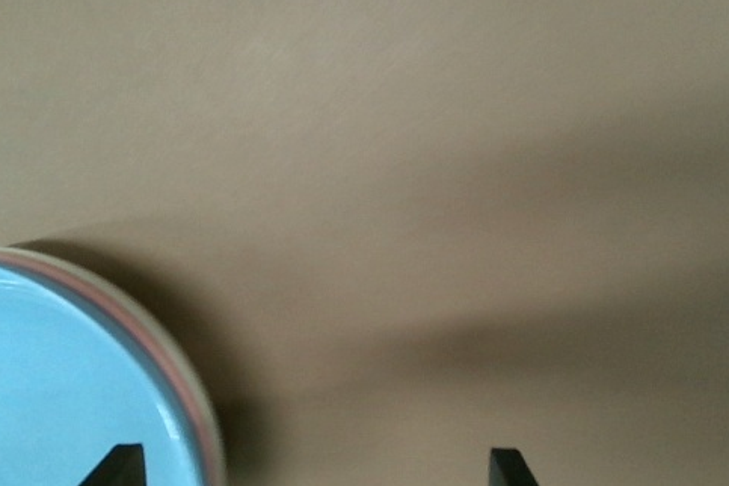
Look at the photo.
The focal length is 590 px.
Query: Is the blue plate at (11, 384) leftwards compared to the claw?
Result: yes
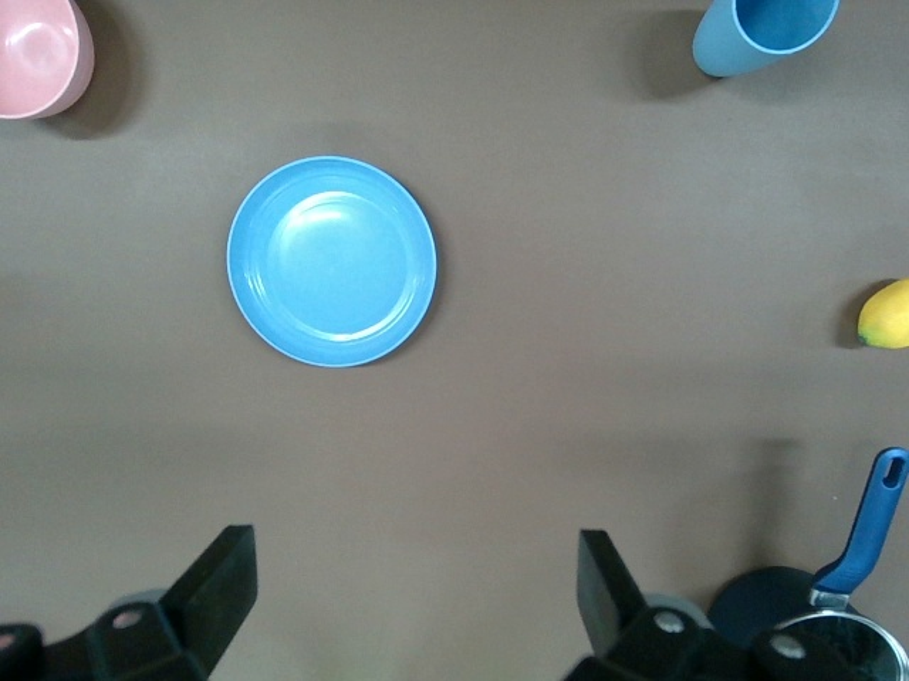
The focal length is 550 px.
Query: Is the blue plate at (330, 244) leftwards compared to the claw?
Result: yes
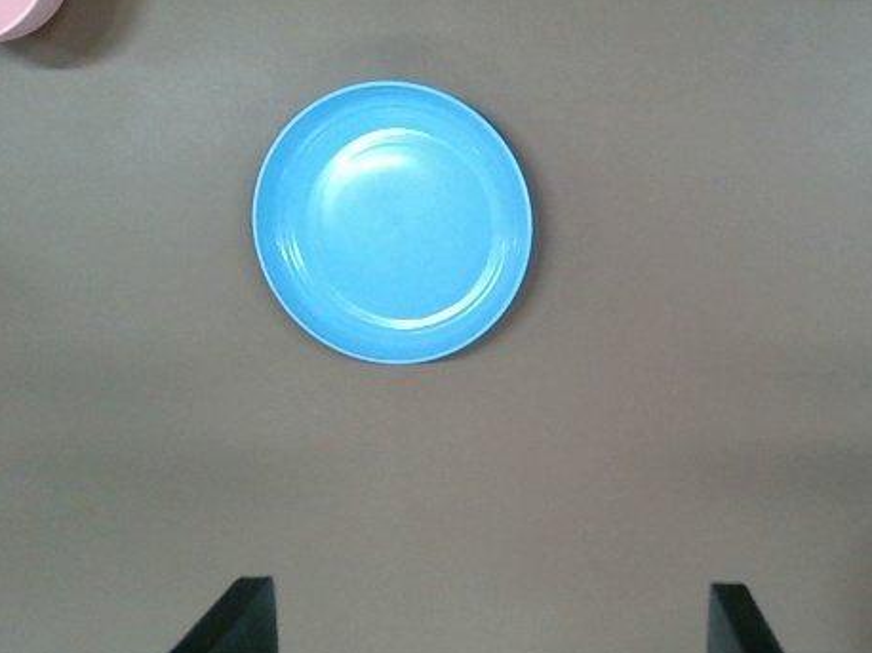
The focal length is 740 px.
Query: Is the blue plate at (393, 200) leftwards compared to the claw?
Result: yes
